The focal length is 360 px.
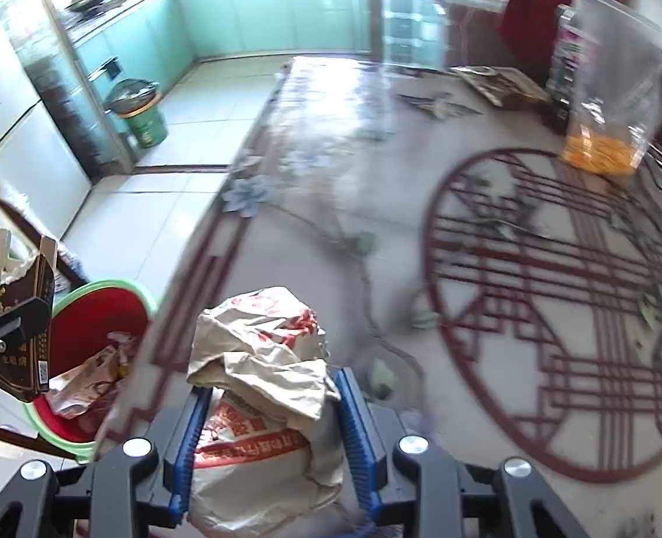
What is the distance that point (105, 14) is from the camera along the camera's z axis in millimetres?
1370

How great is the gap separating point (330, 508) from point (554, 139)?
1.875 ft

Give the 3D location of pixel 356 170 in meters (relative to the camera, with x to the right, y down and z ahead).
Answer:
(0.032, -0.115, 0.413)

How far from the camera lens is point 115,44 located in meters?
1.494

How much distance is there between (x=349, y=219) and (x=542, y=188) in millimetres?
262

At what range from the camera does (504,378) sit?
10.61 inches

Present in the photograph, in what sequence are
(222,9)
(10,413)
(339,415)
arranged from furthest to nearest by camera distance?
1. (222,9)
2. (10,413)
3. (339,415)

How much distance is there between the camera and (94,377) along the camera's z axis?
448 millimetres

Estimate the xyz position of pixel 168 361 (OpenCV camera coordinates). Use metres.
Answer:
(-0.141, 0.081, 0.284)

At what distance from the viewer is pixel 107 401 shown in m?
0.421

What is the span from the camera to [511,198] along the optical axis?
385mm

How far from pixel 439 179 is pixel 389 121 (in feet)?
0.427

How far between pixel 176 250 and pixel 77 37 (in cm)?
131.6

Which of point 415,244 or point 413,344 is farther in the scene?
point 415,244

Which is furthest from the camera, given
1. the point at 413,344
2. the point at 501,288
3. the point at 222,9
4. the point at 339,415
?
the point at 222,9

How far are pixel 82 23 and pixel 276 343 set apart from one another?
241.5 cm

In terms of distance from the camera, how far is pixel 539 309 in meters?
0.304

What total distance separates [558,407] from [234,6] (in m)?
2.767

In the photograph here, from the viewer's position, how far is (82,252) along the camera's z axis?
4.390 feet

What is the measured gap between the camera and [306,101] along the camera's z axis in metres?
0.509

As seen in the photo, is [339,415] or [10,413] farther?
[10,413]

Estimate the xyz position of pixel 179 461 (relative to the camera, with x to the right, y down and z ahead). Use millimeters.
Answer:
(-32, 43, 66)

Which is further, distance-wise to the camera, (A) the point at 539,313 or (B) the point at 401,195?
(B) the point at 401,195
